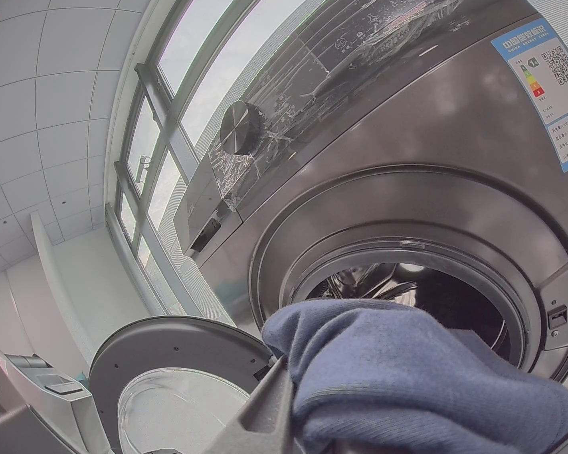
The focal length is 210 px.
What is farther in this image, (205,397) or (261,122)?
(205,397)

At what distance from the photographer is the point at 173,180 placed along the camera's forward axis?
1870mm

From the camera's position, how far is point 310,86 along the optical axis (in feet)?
0.526

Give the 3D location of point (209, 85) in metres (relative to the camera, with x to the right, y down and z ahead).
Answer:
(-0.545, -1.007, 1.305)

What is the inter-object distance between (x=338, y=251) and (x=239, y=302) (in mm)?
231

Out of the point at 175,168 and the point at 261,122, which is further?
the point at 175,168

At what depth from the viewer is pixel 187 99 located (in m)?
1.454

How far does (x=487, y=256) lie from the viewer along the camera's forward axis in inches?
4.90

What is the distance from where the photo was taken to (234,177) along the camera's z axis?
0.246 meters

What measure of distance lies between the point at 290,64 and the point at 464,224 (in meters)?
0.210

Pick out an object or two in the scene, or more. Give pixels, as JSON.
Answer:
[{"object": "cloth", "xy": [421, 385]}]

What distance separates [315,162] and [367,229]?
0.261 feet

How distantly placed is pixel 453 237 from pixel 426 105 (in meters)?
0.109

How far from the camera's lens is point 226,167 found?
0.834ft

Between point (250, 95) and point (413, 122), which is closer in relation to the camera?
point (413, 122)

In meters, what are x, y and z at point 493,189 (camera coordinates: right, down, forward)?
(0.154, -0.032, 0.108)

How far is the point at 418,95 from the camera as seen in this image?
12.0 centimetres

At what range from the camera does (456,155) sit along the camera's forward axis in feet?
0.387
